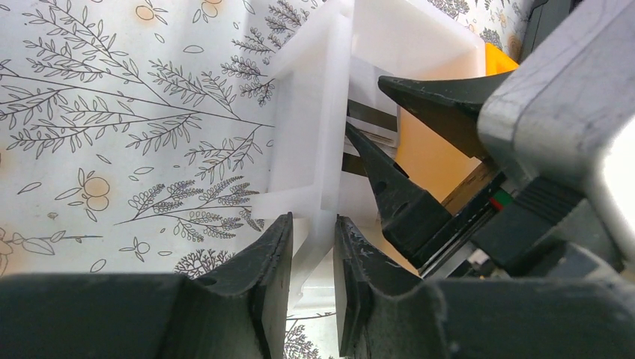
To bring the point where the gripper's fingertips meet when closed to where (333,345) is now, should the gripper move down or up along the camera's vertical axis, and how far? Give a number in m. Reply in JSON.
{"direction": "down", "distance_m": 0.091}

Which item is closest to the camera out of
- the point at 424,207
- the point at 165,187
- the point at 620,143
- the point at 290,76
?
the point at 620,143

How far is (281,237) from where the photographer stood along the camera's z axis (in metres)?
0.110

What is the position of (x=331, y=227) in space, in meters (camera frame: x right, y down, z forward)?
(0.005, 0.019, 0.135)

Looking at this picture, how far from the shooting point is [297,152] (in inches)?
6.47

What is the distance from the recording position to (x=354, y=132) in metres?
0.184

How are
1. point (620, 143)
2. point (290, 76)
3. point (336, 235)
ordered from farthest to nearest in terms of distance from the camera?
1. point (290, 76)
2. point (336, 235)
3. point (620, 143)

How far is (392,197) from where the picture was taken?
0.428ft

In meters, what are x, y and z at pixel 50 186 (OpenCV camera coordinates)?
(-0.122, 0.002, 0.145)

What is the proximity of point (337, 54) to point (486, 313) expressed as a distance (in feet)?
0.435

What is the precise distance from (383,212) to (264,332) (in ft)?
0.223

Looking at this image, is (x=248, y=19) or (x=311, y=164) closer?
(x=311, y=164)

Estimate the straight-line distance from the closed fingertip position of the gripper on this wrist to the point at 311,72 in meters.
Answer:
0.074

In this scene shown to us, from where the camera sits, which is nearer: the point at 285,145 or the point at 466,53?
the point at 285,145

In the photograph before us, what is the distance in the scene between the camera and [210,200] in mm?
183

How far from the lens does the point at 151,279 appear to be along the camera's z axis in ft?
0.108

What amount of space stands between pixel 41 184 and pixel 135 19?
0.096 meters

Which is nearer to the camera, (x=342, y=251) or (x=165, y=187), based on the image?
(x=342, y=251)

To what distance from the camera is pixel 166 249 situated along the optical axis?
0.168m

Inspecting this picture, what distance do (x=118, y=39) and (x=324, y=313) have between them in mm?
201

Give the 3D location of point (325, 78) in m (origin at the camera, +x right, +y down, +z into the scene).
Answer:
(0.003, -0.046, 0.143)

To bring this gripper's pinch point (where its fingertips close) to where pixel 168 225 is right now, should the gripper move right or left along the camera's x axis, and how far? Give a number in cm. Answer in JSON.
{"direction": "left", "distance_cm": 7.8}

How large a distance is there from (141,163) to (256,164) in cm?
6.3

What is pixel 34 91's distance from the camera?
0.476ft

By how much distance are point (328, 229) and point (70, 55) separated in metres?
0.149

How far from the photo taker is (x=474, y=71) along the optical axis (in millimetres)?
201

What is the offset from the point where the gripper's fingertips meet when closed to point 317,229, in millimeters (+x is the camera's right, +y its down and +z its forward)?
(2, 0, -16)
